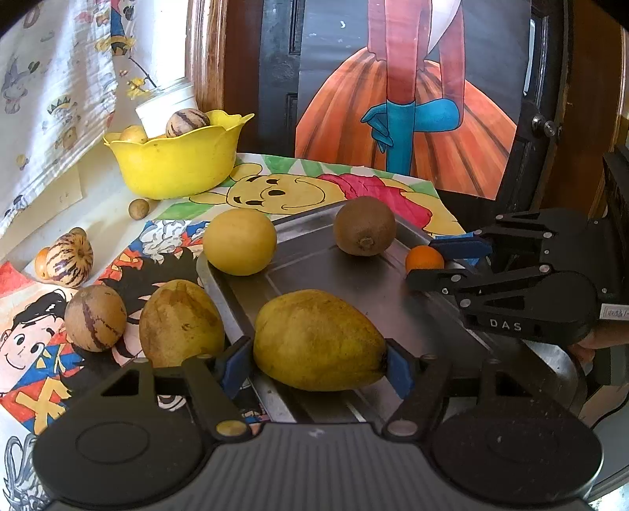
### Moving the yellow bowl at (176, 165) away from the photo's centre by pushing: which side is the pusher on, right or left? Answer in JSON.
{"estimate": "right"}

### If objects were handed over in order from the top of the image to the bottom, which of the orange at (424, 258) or the white cup would be handed over last? Answer in JSON.
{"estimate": "the orange"}

### If the large yellow-green fruit at (318, 339) tows the white cup behind it, which way is the pair heading in the image, right or left? Answer in JSON.
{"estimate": "right"}

### Would nudging the striped melon rightward in the camera's view give it more room from the large yellow-green fruit at (318, 339)? Answer in JSON.
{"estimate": "no"}

### Is the white cup lost if only the left half of the frame is kept? Answer in JSON.
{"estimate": "no"}

### From the camera's view, which way should the striped melon be slid if it is meant to get closer to the orange at (424, 258) sideways: right or left? Answer in JSON.
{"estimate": "right"}

